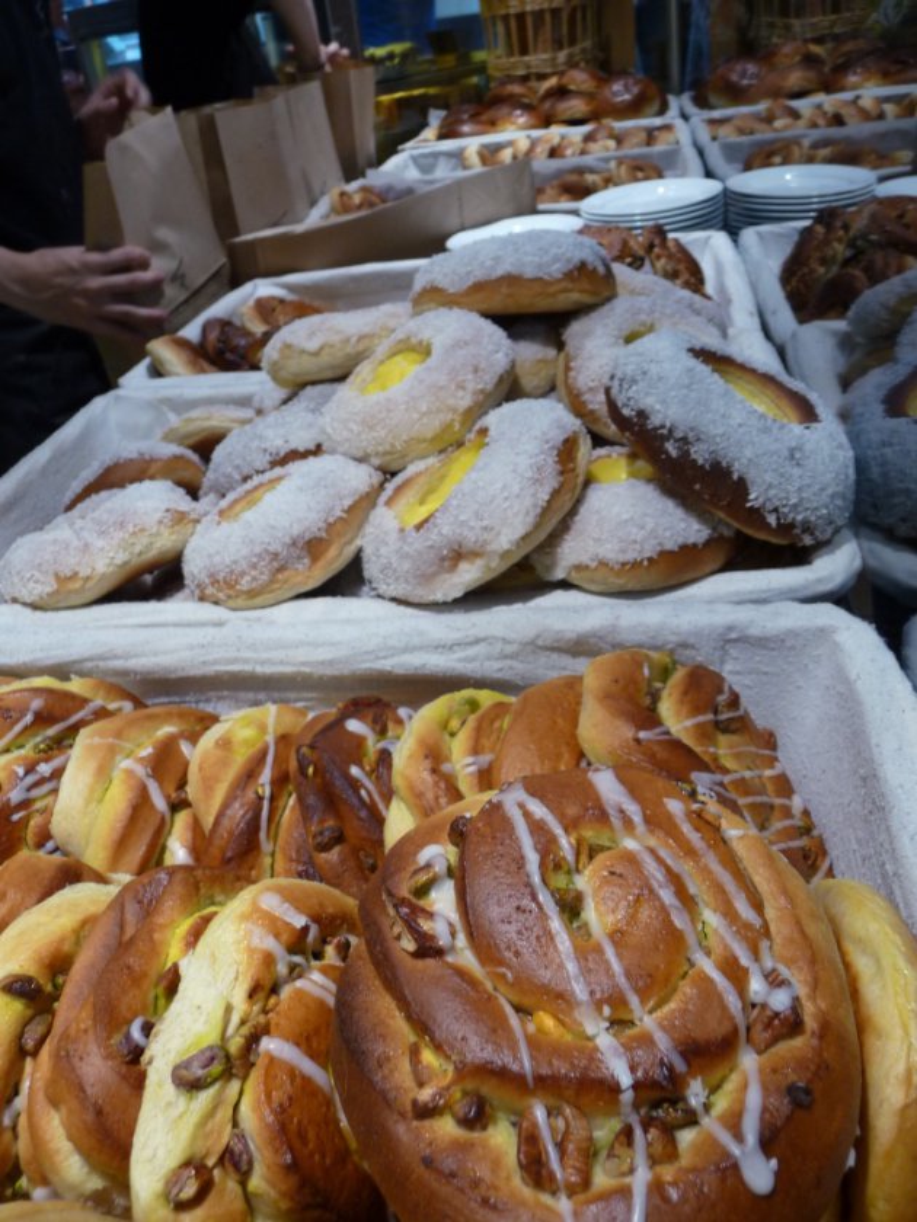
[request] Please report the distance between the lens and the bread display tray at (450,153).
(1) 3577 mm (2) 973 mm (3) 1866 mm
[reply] 3
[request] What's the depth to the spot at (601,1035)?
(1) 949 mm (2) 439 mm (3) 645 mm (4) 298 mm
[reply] 3
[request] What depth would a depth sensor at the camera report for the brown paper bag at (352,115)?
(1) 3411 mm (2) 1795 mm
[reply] 2
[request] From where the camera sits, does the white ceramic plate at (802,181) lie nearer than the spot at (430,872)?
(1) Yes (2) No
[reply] 2
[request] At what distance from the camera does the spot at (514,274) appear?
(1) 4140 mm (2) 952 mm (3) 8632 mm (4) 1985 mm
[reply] 2
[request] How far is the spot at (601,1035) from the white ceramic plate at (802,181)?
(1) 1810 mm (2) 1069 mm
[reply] 2
